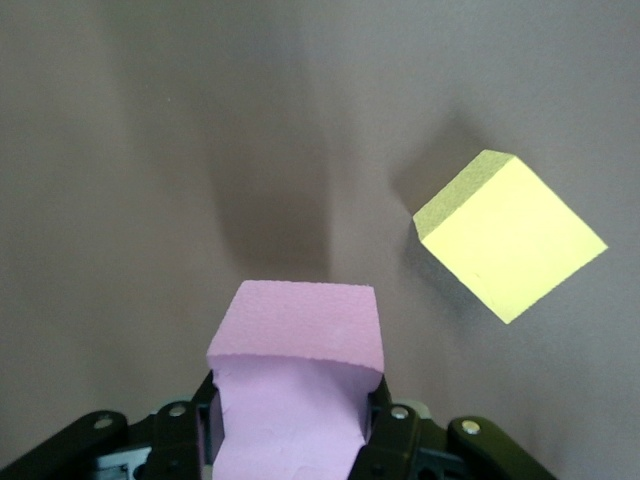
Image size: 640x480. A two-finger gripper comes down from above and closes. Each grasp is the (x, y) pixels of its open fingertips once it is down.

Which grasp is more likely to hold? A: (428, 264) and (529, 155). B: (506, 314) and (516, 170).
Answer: A

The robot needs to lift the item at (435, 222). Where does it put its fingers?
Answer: [[451, 286], [543, 166]]

